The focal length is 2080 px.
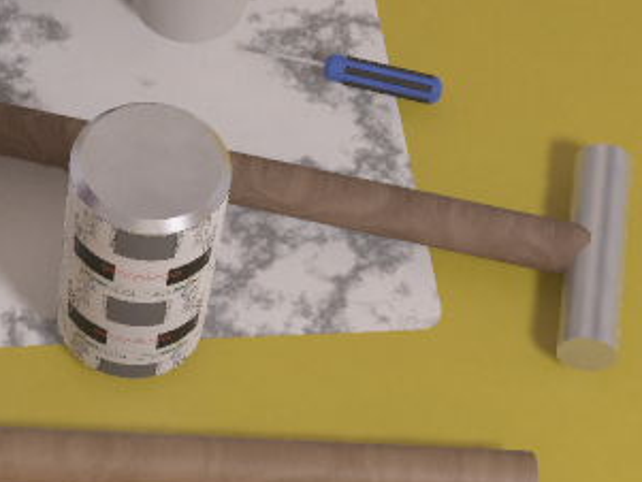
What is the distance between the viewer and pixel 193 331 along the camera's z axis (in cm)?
90.8

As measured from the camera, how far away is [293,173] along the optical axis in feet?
3.163

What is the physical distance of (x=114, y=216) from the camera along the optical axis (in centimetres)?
82.1

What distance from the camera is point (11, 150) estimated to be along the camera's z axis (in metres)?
0.961

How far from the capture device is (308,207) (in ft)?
3.161

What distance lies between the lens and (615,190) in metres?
0.985
